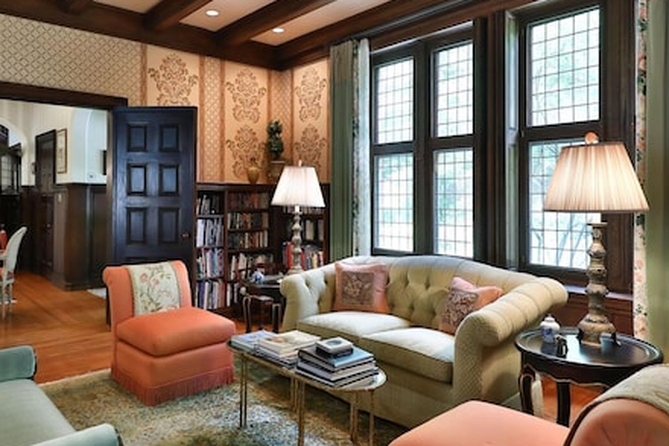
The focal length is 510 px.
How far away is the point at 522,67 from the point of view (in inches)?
163

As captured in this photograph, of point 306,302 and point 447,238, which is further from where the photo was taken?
point 447,238

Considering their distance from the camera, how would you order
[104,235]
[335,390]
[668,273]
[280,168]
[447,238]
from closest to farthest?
[335,390] → [668,273] → [447,238] → [280,168] → [104,235]

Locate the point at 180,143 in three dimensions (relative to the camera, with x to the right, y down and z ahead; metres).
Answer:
(-1.55, -0.79, 5.01)

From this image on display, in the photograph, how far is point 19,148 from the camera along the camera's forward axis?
941 centimetres

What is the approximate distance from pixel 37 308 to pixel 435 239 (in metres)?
4.76

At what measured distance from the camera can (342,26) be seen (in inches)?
204

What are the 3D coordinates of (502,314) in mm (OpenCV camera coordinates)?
(857, 471, 2717)

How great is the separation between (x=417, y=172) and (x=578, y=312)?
1.79 meters

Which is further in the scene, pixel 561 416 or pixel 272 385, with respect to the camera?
pixel 272 385

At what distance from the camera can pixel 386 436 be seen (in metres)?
2.85

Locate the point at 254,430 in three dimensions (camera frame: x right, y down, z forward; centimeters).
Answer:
(-45, 115, 279)

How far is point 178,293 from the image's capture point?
382cm

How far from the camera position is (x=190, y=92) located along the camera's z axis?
17.8 feet

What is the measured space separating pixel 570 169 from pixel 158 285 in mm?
2791

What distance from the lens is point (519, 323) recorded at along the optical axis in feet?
9.20

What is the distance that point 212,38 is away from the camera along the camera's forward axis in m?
5.46

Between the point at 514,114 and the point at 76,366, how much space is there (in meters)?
3.93

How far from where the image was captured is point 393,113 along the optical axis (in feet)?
16.8

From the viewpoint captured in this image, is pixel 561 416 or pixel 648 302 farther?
pixel 648 302

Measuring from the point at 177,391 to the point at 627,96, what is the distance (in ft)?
11.6

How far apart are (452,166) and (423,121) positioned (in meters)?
0.51

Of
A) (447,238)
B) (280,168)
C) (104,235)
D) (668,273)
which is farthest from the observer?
(104,235)
